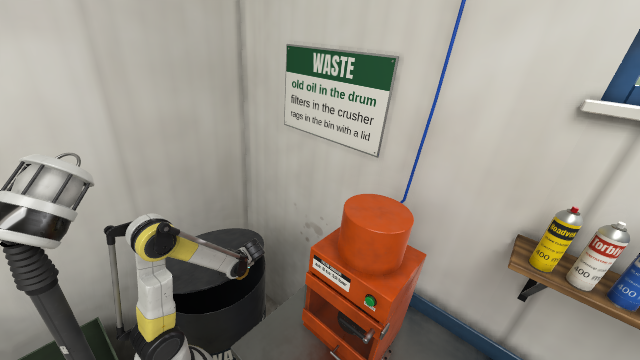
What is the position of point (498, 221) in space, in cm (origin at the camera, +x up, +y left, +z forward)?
(-14.9, -64.0, 95.6)

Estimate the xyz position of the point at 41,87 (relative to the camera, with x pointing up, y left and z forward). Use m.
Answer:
(0.356, 1.071, 1.024)

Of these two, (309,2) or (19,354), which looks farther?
(19,354)

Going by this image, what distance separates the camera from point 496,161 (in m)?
0.905

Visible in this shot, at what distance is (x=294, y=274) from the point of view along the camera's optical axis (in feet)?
6.349

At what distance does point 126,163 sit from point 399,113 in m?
1.332

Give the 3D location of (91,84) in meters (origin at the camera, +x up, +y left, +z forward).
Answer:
(0.405, 0.970, 1.131)

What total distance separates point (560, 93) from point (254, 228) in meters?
1.924

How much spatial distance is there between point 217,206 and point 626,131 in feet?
6.370

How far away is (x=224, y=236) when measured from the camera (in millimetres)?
1560

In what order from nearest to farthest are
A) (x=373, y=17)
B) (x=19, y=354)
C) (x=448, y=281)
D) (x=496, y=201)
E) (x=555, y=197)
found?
1. (x=555, y=197)
2. (x=496, y=201)
3. (x=373, y=17)
4. (x=448, y=281)
5. (x=19, y=354)

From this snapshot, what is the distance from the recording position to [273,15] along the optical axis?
1.351m

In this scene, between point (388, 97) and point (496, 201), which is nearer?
point (496, 201)

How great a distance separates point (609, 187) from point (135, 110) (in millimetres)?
1821

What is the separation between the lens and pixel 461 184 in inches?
39.40

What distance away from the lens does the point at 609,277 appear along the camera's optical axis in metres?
0.767

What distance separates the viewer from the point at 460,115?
935 mm

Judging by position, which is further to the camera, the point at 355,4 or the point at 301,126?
the point at 301,126

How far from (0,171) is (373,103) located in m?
1.484

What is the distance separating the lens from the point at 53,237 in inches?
23.08

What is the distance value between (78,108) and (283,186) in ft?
3.411

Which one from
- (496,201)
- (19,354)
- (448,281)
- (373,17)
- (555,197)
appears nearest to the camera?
(555,197)

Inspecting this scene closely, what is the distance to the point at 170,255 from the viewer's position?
73.6 centimetres
